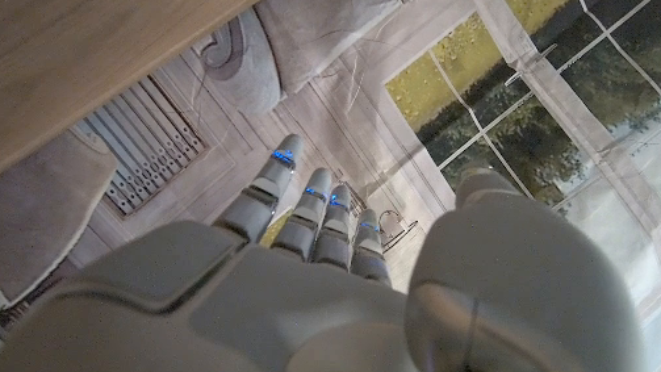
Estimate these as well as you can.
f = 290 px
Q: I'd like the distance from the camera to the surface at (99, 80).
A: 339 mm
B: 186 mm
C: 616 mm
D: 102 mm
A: A
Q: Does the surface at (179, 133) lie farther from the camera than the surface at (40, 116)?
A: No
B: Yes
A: B
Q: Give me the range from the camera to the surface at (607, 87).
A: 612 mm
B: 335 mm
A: B
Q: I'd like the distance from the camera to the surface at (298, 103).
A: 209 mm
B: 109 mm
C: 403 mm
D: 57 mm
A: C
